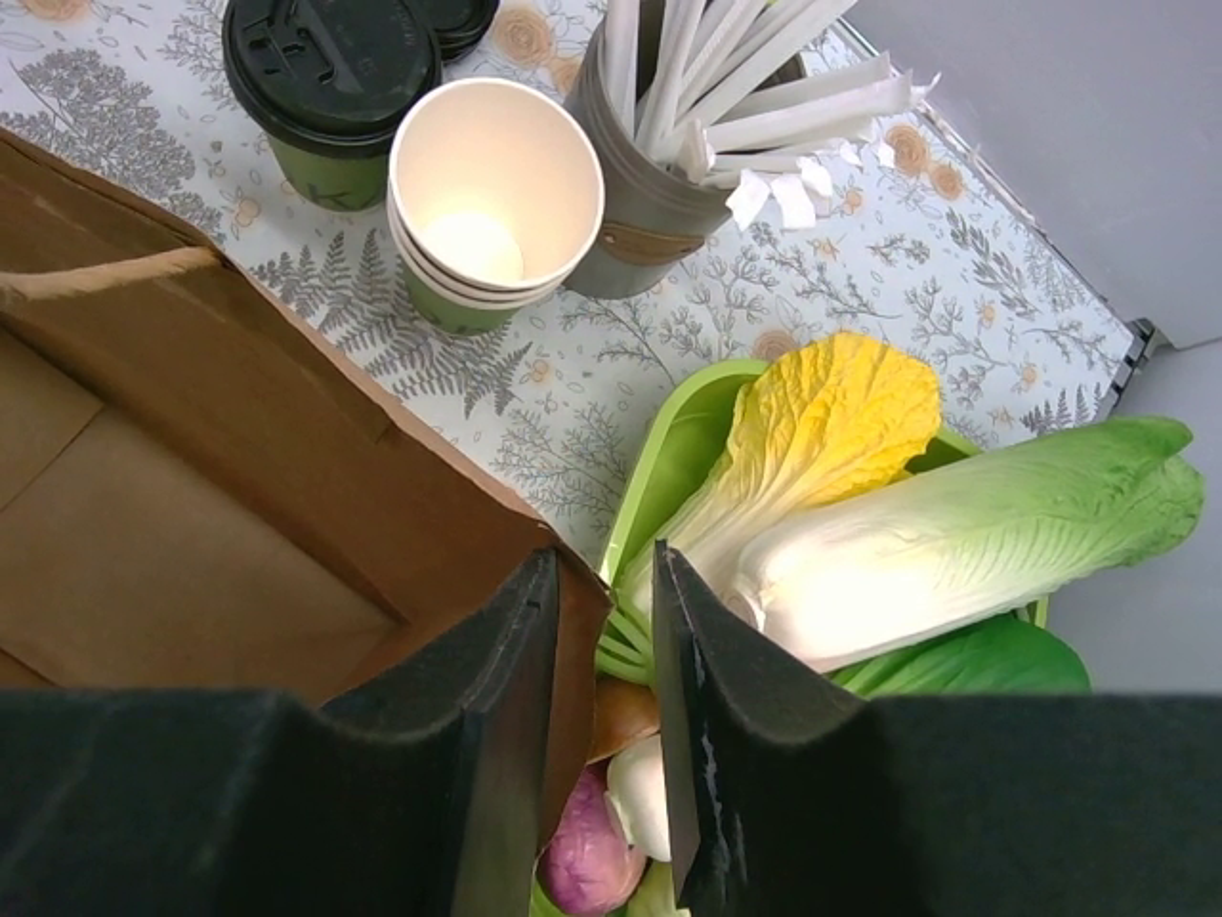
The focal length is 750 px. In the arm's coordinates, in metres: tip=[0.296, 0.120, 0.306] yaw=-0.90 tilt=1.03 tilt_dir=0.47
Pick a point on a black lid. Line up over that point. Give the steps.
Black lid: at (329, 75)
Going straight down, the gripper lands at: (451, 564)
Error right in the picture: about -0.070 m
Error up in the picture: about 0.205 m
Picture right, in the arm's axes = (cos(yaw), sin(yaw)) = (cos(-0.90), sin(-0.90)) = (0.622, -0.783)
Picture up, in the arm's axes = (-sin(yaw), cos(yaw)) = (0.783, 0.622)
Move = error right * picture right + error up * picture up = -0.070 * (0.622, -0.783) + 0.205 * (0.783, 0.622) = (0.117, 0.182) m
Goal = tip + move = (0.296, 0.120) + (0.117, 0.182) = (0.413, 0.302) m
Length of the move = sqrt(0.117^2 + 0.182^2) = 0.216 m
Lined up already (within 0.02 m)? 0.216 >= 0.02, so no
